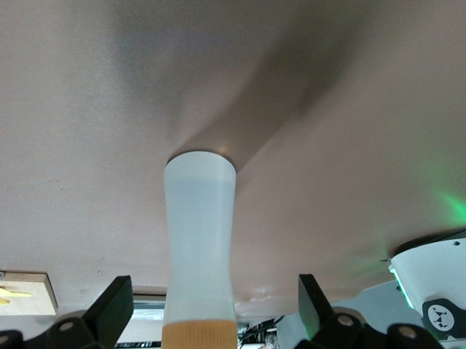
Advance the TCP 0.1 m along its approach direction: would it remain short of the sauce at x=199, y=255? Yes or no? No
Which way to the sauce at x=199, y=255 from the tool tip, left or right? Left
